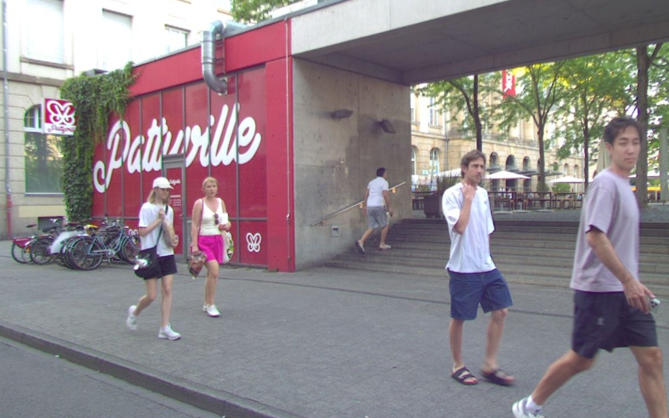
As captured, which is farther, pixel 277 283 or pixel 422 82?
pixel 422 82

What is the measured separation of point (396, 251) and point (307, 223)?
6.29ft

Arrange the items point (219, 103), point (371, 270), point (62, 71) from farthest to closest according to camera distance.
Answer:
point (62, 71) → point (219, 103) → point (371, 270)

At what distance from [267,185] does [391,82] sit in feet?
13.4

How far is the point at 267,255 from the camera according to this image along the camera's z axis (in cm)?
1212

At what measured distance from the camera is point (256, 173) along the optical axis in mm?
12316

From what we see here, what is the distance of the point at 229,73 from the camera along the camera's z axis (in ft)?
42.5

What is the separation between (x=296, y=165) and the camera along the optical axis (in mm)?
11459

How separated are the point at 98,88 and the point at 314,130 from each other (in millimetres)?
8031

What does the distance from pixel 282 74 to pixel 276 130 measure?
109cm

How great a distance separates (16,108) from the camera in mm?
26988

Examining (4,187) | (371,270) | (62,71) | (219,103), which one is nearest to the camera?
(371,270)

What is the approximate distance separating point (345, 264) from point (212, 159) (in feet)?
13.4

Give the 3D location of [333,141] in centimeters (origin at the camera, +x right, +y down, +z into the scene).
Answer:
(-2, -138, 1219)

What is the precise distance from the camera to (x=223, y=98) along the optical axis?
13.0m

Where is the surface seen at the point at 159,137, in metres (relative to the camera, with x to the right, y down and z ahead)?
(-4.42, -1.75, 14.94)

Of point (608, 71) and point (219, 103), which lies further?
point (608, 71)

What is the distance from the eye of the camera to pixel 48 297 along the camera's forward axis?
986 cm

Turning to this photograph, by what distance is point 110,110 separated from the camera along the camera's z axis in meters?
16.5

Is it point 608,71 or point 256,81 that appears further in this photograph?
point 608,71

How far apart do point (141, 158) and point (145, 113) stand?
3.74 ft

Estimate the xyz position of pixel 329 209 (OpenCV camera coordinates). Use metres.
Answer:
(-0.10, 0.01, 12.11)

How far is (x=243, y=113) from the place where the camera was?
1254 cm
